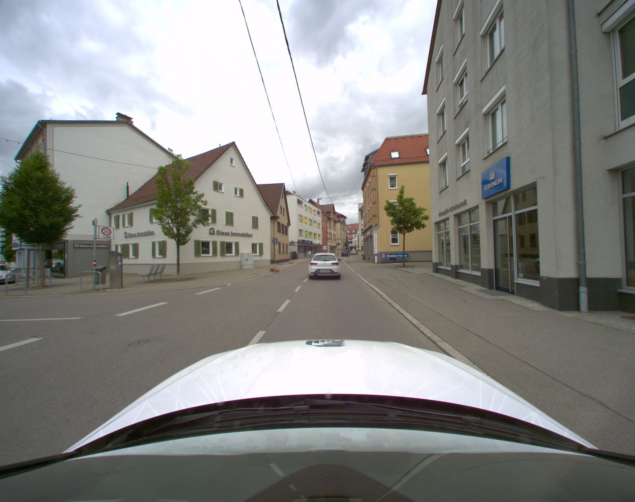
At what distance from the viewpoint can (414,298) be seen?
708 cm

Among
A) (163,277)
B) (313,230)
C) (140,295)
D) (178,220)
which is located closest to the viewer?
(140,295)

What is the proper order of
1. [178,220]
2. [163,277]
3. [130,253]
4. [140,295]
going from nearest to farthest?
[140,295] < [178,220] < [163,277] < [130,253]

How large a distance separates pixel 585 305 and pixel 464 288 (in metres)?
3.27

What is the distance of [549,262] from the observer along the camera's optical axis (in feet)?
17.9

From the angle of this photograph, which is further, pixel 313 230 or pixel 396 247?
pixel 313 230

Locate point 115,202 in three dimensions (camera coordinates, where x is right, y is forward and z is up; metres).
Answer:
(-18.60, 21.43, 4.24)

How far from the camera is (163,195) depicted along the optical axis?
1411 centimetres

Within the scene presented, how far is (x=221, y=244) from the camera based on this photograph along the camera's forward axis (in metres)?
19.2

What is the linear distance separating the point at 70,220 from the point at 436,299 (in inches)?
736

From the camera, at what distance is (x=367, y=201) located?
3199cm

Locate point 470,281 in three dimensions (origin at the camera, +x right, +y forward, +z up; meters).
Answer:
(6.06, 9.69, -1.29)

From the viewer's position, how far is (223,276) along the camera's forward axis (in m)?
15.1

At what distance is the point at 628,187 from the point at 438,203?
313 inches

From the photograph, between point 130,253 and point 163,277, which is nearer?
point 163,277

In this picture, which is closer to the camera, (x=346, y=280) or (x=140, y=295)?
(x=140, y=295)

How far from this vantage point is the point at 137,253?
60.9 feet

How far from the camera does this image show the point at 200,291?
9518 millimetres

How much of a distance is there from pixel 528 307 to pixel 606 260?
1761 millimetres

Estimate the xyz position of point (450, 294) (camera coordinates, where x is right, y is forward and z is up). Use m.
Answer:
(4.01, 7.44, -1.39)

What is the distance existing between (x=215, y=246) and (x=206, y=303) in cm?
1263

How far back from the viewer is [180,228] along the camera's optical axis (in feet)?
45.1

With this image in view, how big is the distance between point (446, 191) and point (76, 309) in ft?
49.1
